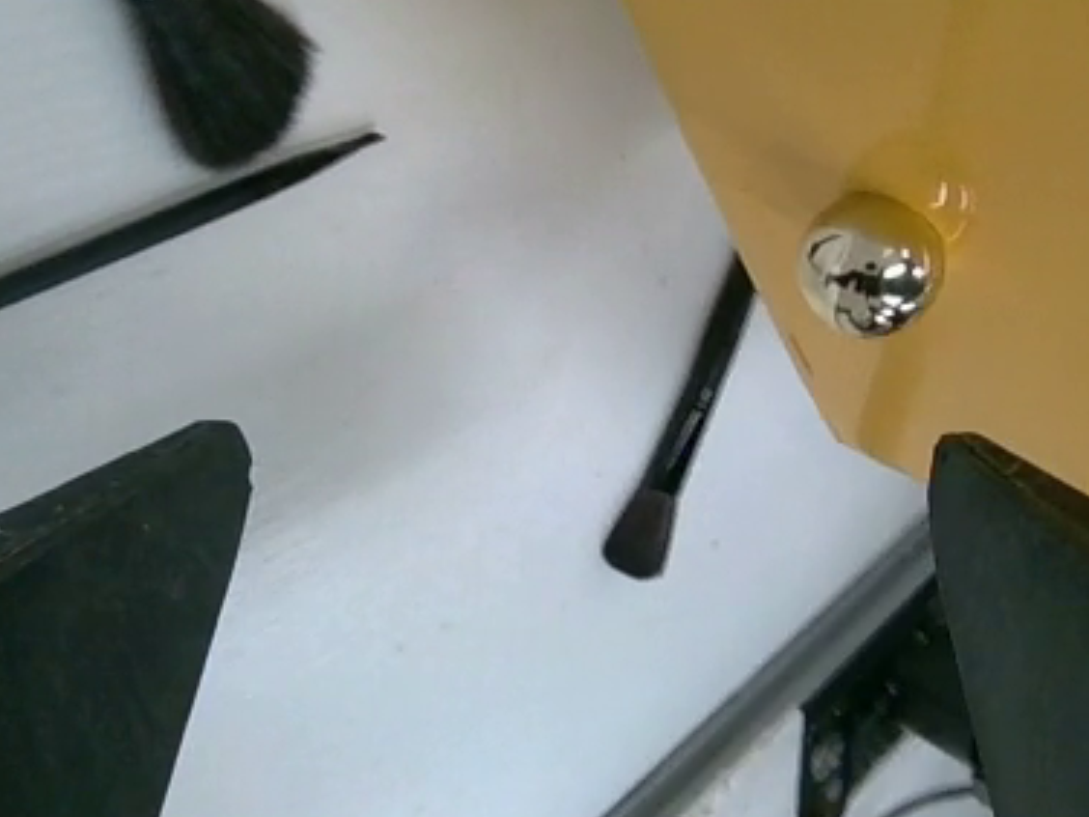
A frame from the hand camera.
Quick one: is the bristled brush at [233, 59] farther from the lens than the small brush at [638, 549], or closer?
closer
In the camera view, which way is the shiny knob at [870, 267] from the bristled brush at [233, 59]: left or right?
right
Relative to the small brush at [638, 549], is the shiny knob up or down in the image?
up
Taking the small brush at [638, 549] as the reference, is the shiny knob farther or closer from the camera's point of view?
closer
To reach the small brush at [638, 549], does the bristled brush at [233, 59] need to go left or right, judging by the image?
right
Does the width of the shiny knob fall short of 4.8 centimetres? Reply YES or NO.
YES
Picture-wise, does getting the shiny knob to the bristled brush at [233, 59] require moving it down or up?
up
